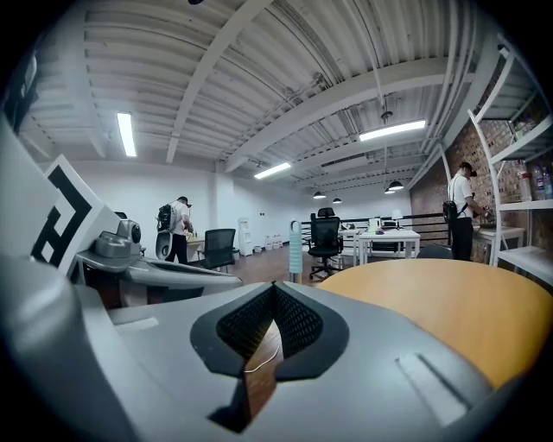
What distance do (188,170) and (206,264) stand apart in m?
2.608

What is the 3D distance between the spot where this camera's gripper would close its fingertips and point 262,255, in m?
3.953

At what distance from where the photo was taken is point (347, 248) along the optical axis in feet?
10.917

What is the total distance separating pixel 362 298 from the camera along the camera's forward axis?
36.6 cm

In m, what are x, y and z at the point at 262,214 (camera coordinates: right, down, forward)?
(-0.519, -0.186, 4.689)

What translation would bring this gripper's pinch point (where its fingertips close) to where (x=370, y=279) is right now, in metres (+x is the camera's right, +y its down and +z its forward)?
(0.426, 0.214, 0.372)

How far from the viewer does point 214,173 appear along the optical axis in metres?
3.441

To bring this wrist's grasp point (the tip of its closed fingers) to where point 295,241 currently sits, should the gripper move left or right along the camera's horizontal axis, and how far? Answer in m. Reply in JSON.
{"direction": "right", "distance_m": 0.039}

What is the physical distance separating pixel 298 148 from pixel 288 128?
1.286 meters

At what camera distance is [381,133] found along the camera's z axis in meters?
1.539

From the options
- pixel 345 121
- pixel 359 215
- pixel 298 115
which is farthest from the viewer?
pixel 359 215

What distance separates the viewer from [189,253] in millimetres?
2890

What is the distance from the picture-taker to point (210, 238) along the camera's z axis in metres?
1.678

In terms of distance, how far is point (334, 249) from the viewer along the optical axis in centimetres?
206.0

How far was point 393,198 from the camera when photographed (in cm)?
384.5

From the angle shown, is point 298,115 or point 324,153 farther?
point 324,153

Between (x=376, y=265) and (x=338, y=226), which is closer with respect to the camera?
(x=376, y=265)

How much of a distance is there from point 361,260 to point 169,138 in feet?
13.565

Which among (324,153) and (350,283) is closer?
(350,283)

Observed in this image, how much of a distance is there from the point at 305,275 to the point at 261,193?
333.1 cm

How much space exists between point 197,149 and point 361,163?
4.537 meters

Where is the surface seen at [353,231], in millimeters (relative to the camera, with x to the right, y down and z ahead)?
(1435, 226, 2203)

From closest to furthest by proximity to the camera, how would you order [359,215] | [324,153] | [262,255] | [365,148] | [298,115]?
1. [298,115]
2. [365,148]
3. [324,153]
4. [262,255]
5. [359,215]

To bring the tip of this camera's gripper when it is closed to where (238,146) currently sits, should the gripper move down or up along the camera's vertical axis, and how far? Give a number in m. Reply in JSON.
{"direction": "up", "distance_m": 1.864}

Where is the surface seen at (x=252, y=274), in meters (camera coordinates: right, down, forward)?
(-0.478, 1.098, 2.481)

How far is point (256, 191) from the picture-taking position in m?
4.507

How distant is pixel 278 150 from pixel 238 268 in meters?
3.114
